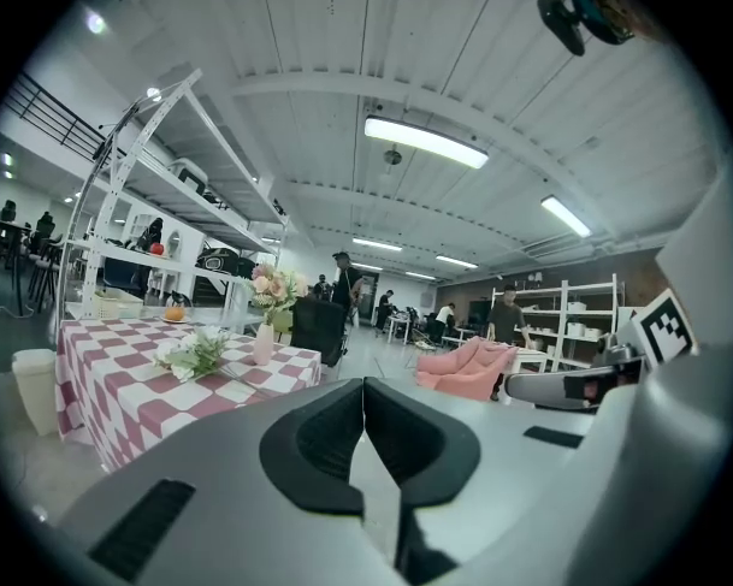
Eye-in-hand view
> Where in the image do you see a vase, and how far from the camera (in cm)?
(264, 343), 50 cm
> What distance separates point (468, 362) from the camera?
165 cm
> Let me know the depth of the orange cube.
can't see any orange cube
